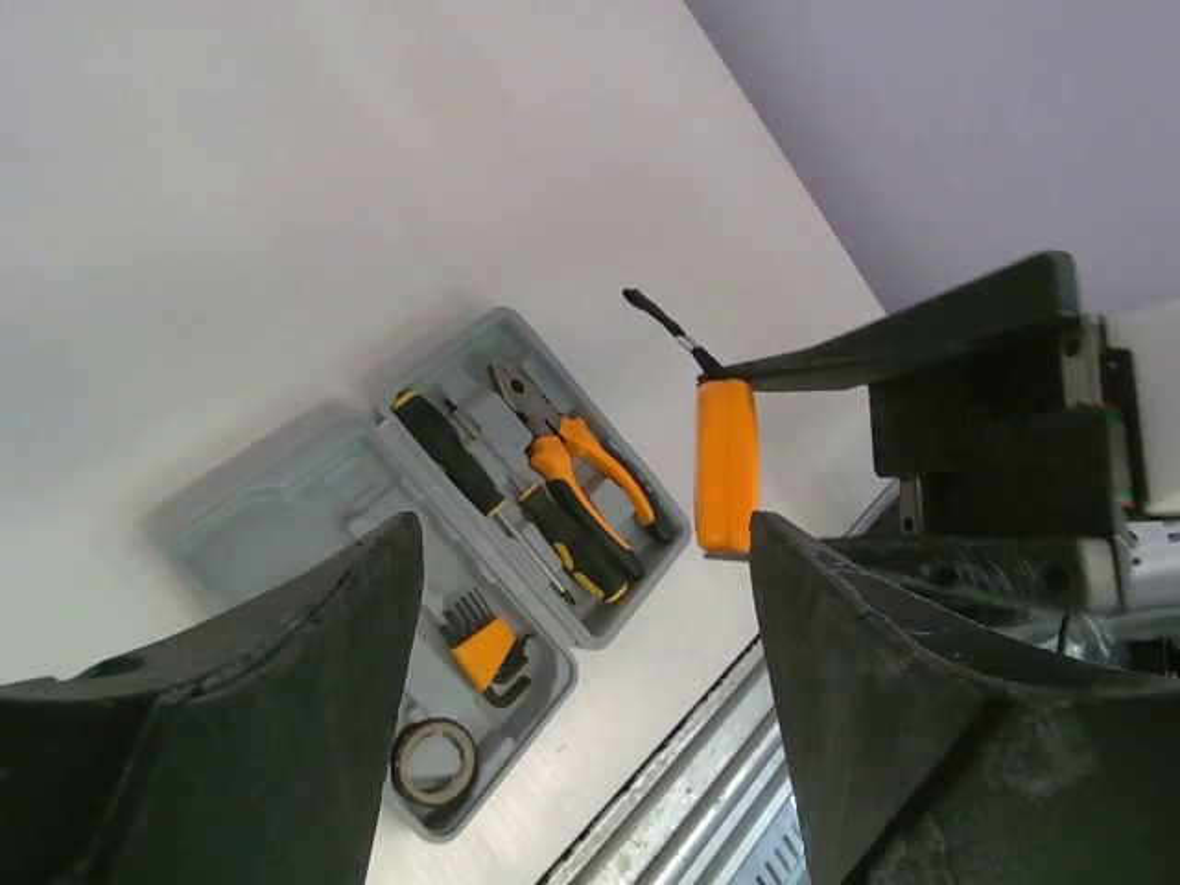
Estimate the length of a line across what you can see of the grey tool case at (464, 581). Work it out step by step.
Physical size ≈ 21.5 cm
Opposite edges: (318, 408), (563, 698)
Apparent size = √((563 − 318)² + (698 − 408)²) = 380 px
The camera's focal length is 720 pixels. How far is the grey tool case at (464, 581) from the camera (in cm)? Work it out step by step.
Depth = focal length × physical size / apparent size = 720 × 21.5 / 380 = 40.7 cm
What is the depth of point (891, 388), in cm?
28.2
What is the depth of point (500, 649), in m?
0.401
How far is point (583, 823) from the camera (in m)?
0.404
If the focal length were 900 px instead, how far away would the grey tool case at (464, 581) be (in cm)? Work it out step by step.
Depth = focal length × physical size / apparent size = 900 × 21.5 / 380 = 50.9 cm
